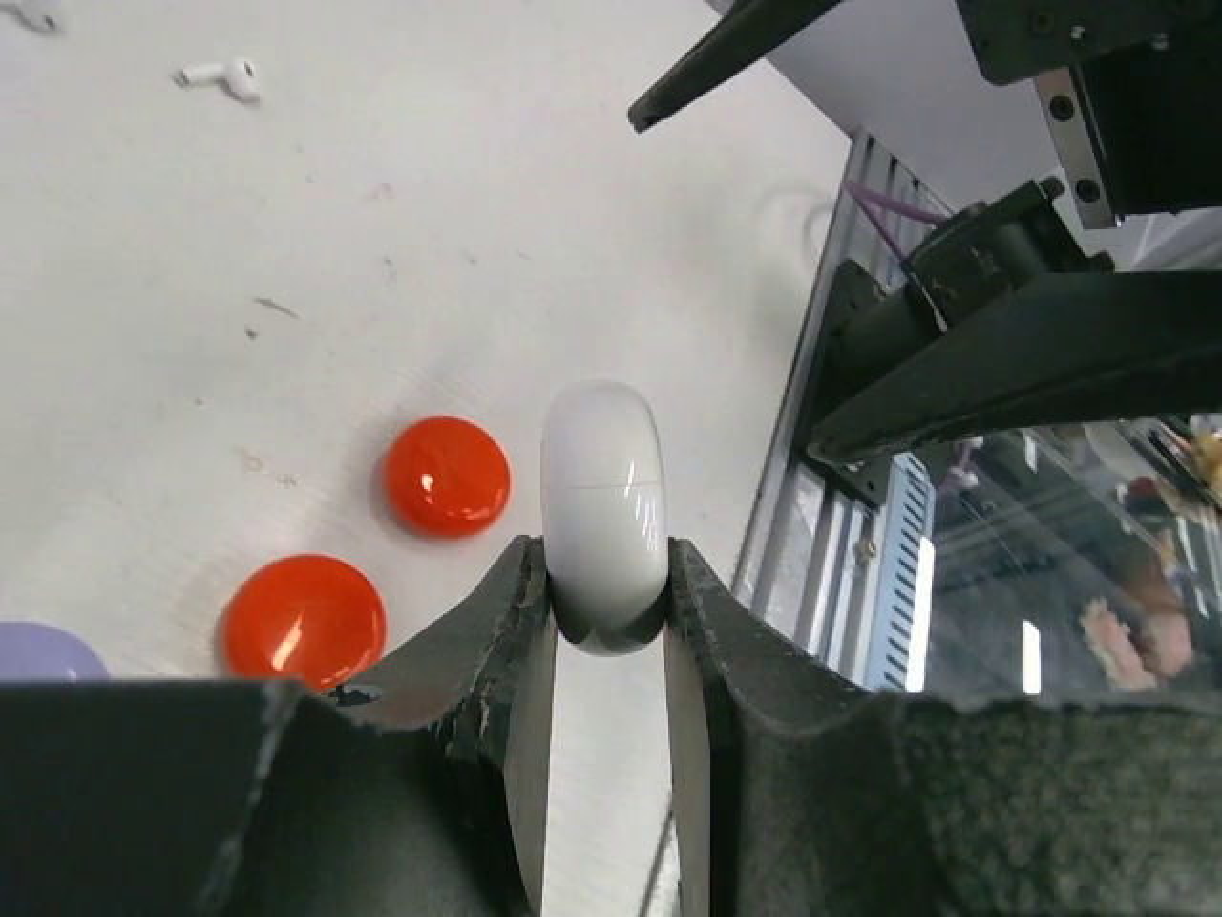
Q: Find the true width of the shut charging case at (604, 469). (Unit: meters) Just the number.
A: 0.020
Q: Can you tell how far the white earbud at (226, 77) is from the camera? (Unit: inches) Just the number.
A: 12.4
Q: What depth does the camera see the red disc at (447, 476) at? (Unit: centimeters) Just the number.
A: 27.9
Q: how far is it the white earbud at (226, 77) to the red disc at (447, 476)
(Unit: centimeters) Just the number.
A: 20.2
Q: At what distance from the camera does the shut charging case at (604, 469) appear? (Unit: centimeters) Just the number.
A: 11.7
